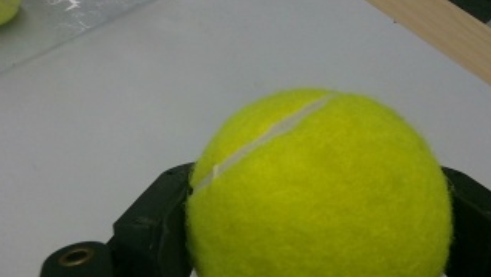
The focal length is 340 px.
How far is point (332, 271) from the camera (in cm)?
6.5
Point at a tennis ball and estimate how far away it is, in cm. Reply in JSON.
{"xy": [320, 201], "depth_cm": 6.6}
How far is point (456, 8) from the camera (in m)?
0.350
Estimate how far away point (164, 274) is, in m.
0.070
